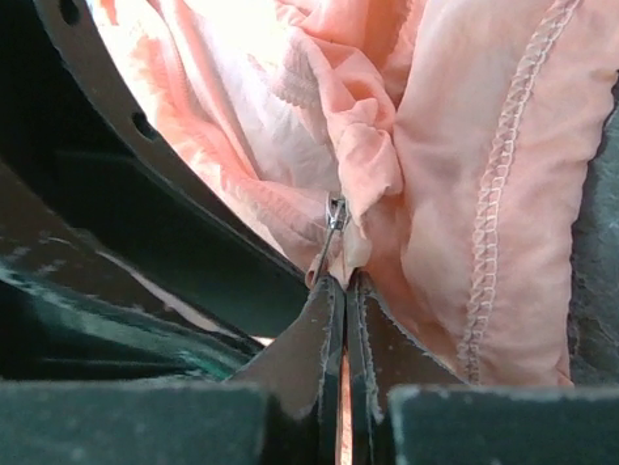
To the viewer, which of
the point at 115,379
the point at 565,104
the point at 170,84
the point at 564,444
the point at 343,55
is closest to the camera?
the point at 564,444

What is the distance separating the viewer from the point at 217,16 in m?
0.30

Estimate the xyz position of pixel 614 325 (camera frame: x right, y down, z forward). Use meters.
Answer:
(0.064, 0.019, 0.114)

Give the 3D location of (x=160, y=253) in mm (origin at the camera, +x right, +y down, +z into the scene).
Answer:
(-40, 6, 157)

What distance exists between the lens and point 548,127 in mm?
119

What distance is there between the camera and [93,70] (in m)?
0.14

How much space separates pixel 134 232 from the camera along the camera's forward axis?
0.15 meters

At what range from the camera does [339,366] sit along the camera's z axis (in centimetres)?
8.8

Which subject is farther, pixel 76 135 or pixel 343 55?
pixel 343 55

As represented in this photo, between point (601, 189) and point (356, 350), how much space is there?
6.8 centimetres

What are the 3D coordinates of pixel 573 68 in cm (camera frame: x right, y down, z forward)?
(5.7, -3.5, 11.7)

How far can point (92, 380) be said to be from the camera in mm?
139

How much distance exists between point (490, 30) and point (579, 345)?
0.07 meters

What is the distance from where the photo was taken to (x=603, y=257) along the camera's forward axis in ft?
0.39

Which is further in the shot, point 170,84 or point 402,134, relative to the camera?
point 170,84

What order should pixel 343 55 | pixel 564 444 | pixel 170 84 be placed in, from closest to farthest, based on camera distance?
pixel 564 444
pixel 343 55
pixel 170 84

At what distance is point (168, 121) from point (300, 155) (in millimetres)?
115

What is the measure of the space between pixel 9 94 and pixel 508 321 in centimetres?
12.3

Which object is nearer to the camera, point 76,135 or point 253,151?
point 76,135

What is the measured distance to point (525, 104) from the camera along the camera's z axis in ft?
0.40

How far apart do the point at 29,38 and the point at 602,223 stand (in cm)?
13.3

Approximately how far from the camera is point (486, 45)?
120 mm

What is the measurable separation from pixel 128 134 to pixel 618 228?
116 mm
